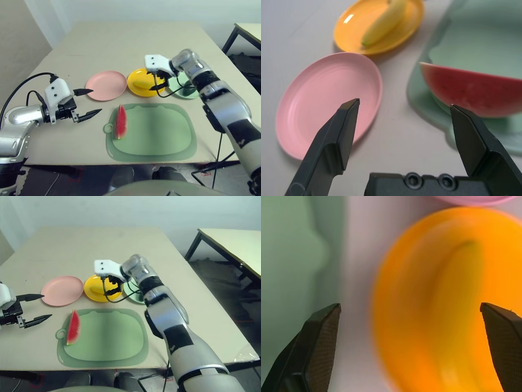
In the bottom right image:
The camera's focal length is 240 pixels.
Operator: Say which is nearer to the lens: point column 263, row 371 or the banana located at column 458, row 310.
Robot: point column 263, row 371
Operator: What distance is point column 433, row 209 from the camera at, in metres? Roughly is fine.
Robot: roughly 0.24 m
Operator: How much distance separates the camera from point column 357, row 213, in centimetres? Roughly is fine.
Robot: roughly 22 cm
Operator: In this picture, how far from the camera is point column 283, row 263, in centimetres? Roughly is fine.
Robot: roughly 20 cm
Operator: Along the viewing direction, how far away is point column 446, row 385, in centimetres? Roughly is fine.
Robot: roughly 22 cm
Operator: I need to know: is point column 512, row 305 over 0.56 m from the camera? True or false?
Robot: false
